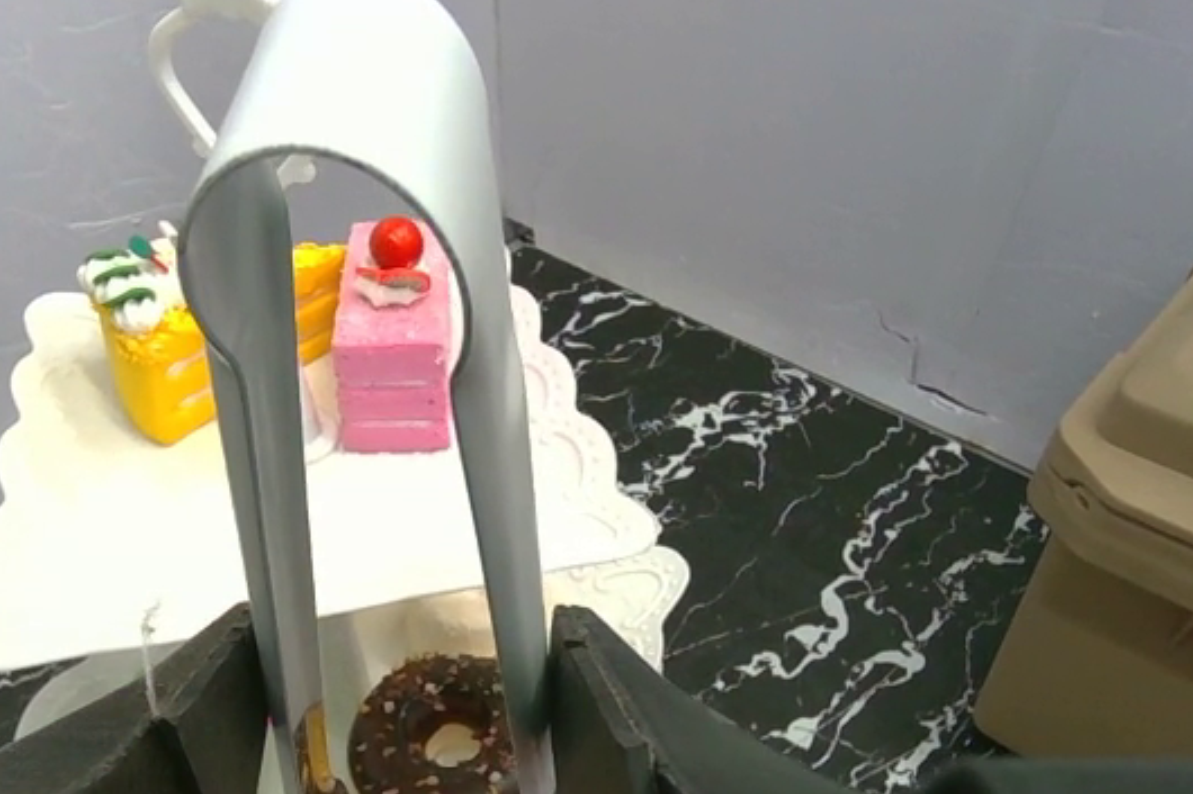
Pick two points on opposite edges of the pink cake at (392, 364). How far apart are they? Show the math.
Actual size ≈ 4.8 cm
Opposite edges: (392, 259), (392, 450)
Apparent size = 450 - 259 = 191 px
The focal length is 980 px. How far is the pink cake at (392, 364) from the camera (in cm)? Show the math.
Distance = focal length * actual size / apparent size = 980 * 4.8 / 191 = 24.6 cm
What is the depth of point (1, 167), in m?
0.55
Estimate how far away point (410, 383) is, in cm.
23.7
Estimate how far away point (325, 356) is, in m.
0.26
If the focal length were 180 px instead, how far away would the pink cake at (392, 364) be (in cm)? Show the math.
Distance = focal length * actual size / apparent size = 180 * 4.8 / 191 = 4.5 cm
